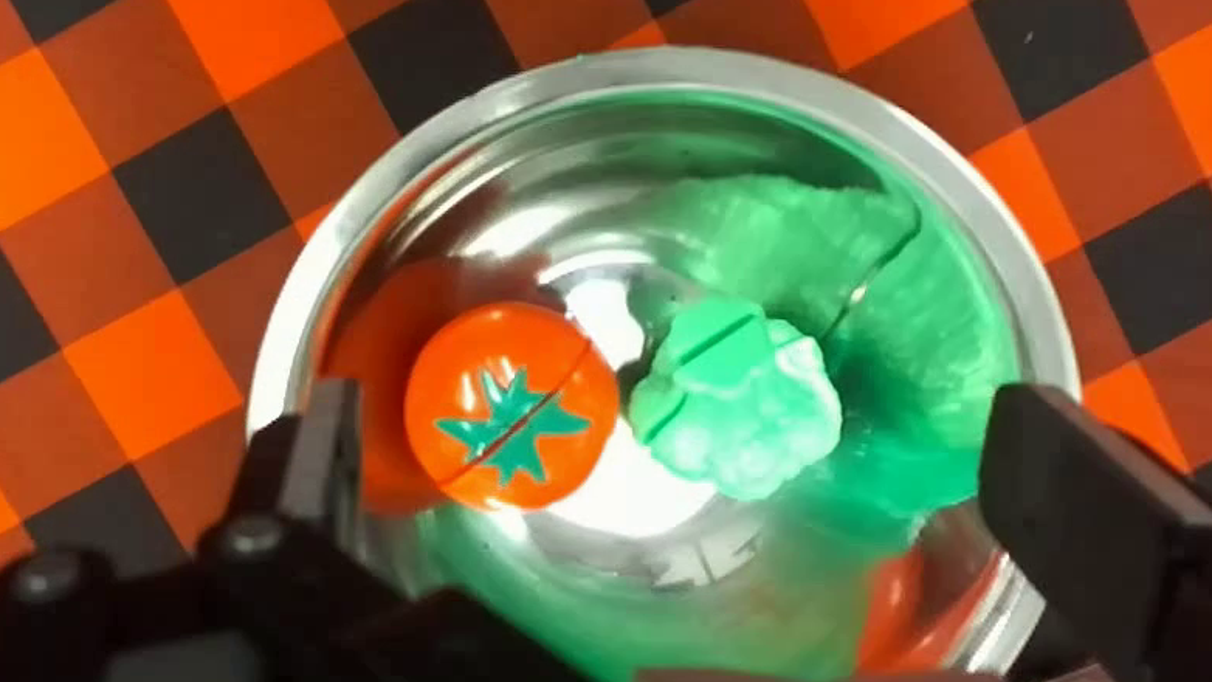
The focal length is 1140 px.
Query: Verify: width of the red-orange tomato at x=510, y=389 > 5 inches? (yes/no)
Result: no
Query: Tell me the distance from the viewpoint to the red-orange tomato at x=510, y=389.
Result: 12 inches
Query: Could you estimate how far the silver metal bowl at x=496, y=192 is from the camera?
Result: 12 inches
